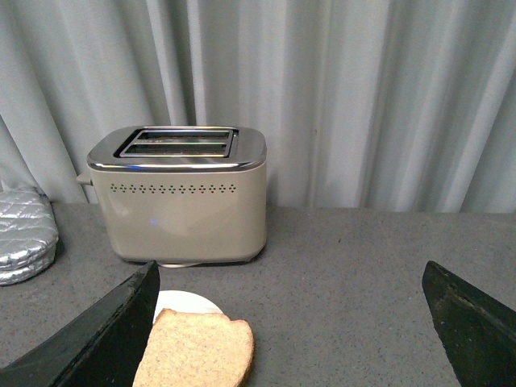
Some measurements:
From the toaster, the jaws are off to the right as seen in the photo.
Sideways direction for the bread to reach alignment with the gripper, in image terms: right.
Looking at the image, the toaster is positioned relative to the bread in this vertical direction: up.
